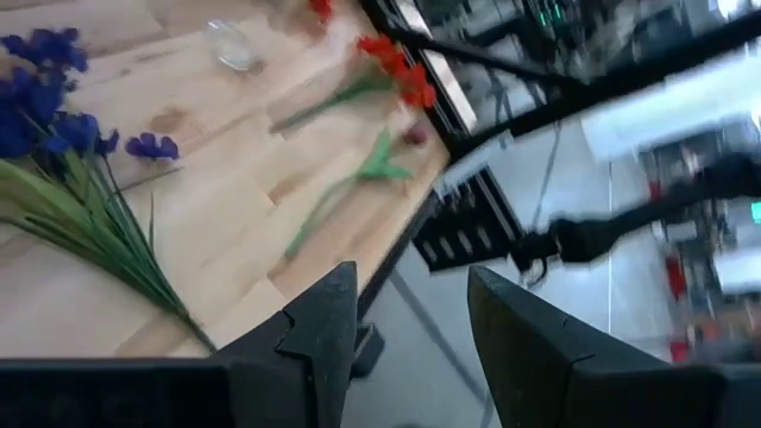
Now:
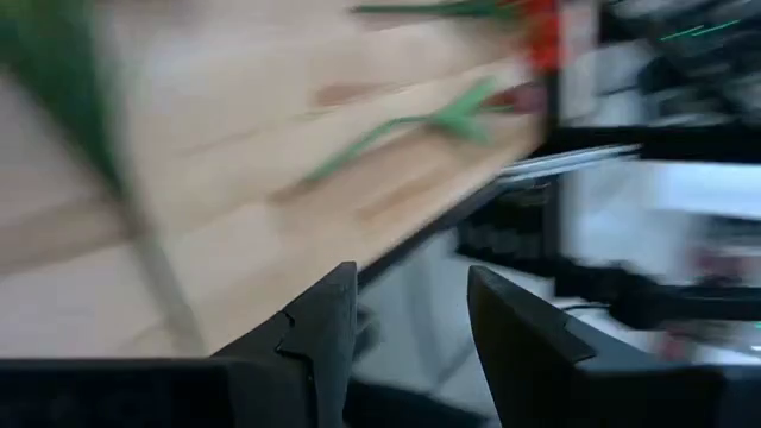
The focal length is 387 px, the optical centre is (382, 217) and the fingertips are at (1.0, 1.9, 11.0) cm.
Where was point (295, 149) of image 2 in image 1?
[271, 235]
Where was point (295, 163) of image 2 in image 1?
[276, 245]
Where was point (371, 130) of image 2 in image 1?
[319, 201]
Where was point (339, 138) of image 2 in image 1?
[299, 216]
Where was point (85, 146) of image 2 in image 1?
[139, 290]
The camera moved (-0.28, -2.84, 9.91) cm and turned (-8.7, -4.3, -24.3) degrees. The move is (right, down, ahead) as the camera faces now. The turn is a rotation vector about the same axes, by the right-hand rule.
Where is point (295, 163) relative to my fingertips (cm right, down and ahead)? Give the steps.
In image 1: (276, 245)
Lens distortion: small
Without the rotation = (276, 245) rotated by (8.7, 4.3, 24.3) degrees = (315, 148)
Parallax in x = 315 - 295 = 20 px
Pixels from centre = 315 - 382 = -67 px
Depth = (focal length × move right - pixels from centre × move ahead) / parallax = (387 × (-0.28) - (-67) × 9.91) / 20 = (-108.36 - (-663.97)) / 20 = 555.61 / 20 = 27.8 cm
Right of the camera = (x - centre x) × depth / focal length = (295 - 382) × 27.8 / 387 = -6.2 cm
Down from the camera = (y - centre y) × depth / focal length = (163 - 217) × 27.8 / 387 = -3.9 cm
From the fingertips = (right, down, depth) - fingertips = (-6.2, -3.9, 27.8) - (1.0, 1.9, 11.0) = (-7.2, -5.8, 16.8) cm
Is that point where the fingertips would close? no
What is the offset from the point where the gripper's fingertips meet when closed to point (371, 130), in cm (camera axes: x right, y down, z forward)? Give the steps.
In image 1: (319, 201)
Lens distortion: small
Without the rotation = (319, 201) rotated by (8.7, 4.3, 24.3) degrees = (371, 124)
Parallax in y = 124 - 130 = -6 px, too small to triangulate
Depth by eye ≈ 32.2 cm
Right of the camera = (x - centre x) × depth / focal length = (371 - 382) × 32.2 / 387 = -0.9 cm
Down from the camera = (y - centre y) × depth / focal length = (130 - 217) × 32.2 / 387 = -7.2 cm
From the fingertips = (right, down, depth) - fingertips = (-0.9, -7.2, 32.2) - (1.0, 1.9, 11.0) = (-1.9, -9.1, 21.2) cm
Is that point where the fingertips would close? no
